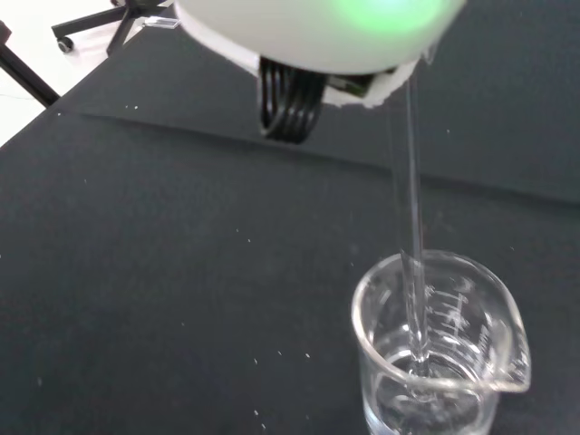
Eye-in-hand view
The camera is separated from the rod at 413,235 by 38.4 centimetres.
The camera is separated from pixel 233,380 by 32.7 centimetres.
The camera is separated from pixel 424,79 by 51.5 centimetres.
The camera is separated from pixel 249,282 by 37.5 centimetres.
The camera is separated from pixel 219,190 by 44.3 centimetres.
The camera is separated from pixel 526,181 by 40.8 centimetres.
